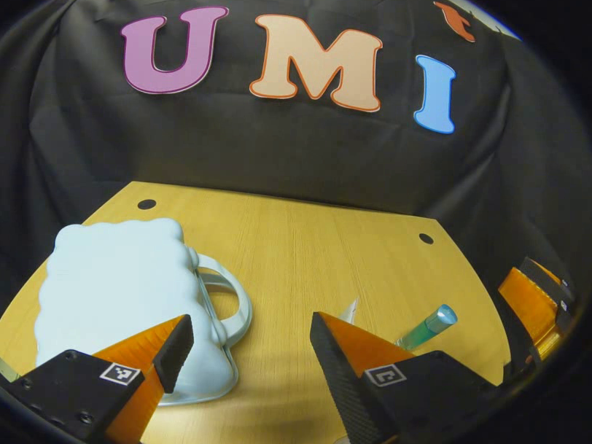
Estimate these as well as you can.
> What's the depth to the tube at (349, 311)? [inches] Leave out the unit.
10.3
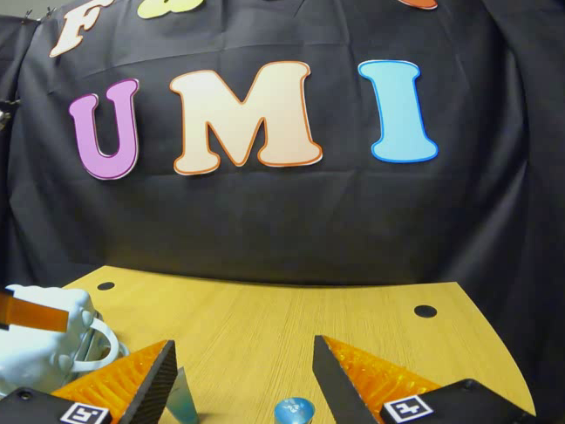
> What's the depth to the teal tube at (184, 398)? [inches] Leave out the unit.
9.5
